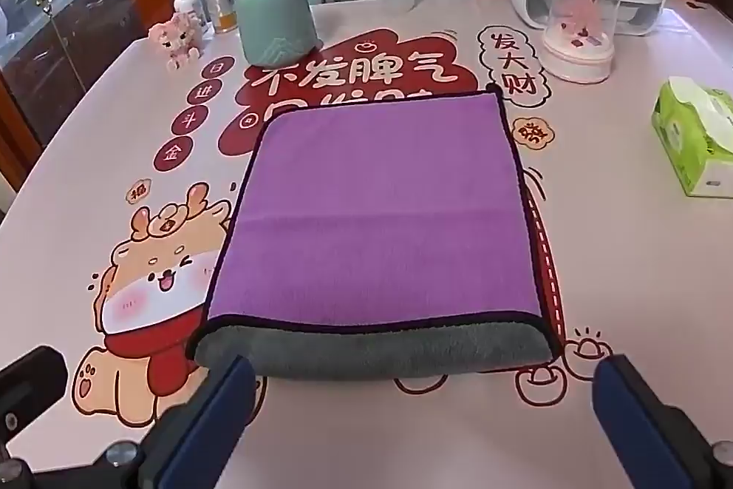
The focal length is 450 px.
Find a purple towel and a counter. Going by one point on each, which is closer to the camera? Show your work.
Purple towel: pixel (378, 226), depth ≈ 41.7 cm
Counter: pixel (681, 315), depth ≈ 34.9 cm
Compare the depths: 34.9 < 41.7
Answer: counter
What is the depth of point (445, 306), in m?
0.363
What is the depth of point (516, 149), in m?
0.477
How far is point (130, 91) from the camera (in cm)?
62.3
